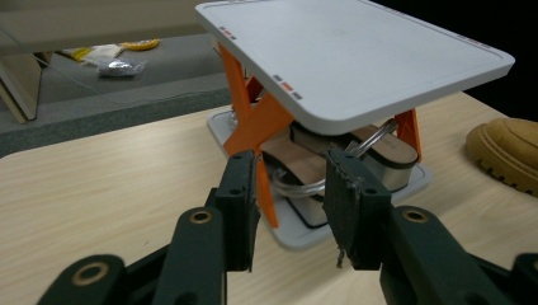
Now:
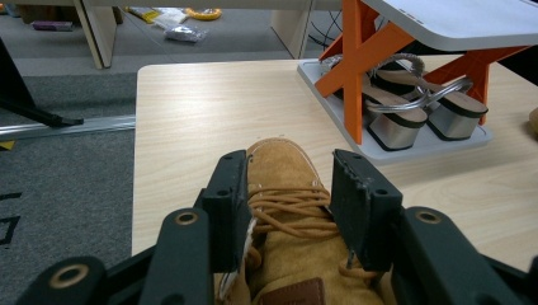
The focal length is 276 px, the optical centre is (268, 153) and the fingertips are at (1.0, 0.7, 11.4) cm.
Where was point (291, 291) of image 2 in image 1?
out of view
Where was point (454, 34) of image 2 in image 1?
[340, 114]
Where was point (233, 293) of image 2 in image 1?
out of view
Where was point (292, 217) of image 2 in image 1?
out of view
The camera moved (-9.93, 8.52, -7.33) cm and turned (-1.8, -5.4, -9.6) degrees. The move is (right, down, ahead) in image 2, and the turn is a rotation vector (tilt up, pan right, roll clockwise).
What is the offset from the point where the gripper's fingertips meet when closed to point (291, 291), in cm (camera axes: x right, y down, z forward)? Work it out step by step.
Match in image 1: out of view, so can't triangulate
Depth ~ 14.9 cm
Right of the camera = (x - centre x) * depth / focal length = (291 - 268) * 14.9 / 276 = 1.2 cm
Down from the camera = (y - centre y) * depth / focal length = (291 - 153) * 14.9 / 276 = 7.5 cm
From the fingertips = (right, down, depth) - fingertips = (1.2, 7.5, 14.9) - (1.0, 0.7, 11.4) = (0.2, 6.8, 3.5) cm
If I closed now, would that point be between the fingertips? no
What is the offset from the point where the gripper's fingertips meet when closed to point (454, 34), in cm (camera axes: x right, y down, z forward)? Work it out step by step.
Match in image 1: (340, 114)
Lens distortion: small
Without the rotation = (340, 114) rotated by (1.8, 5.4, 9.6) degrees = (375, 119)
Shift in y = 119 - 34 = 85 px
Pixels from centre = 119 - 153 = -34 px
Depth = (focal length * move down - pixels from centre * move ahead) / shift = (276 * 8.52 - (-34) * (-7.33)) / 85 = (2351.52 - 249.22) / 85 = 2102.3 / 85 = 24.7 cm
Right of the camera ~ 16.8 cm
Down from the camera ~ -10.7 cm
From the fingertips = (right, down, depth) - fingertips = (16.8, -10.7, 24.7) - (1.0, 0.7, 11.4) = (15.8, -11.4, 13.3) cm
If I closed now, would that point be between the fingertips? no
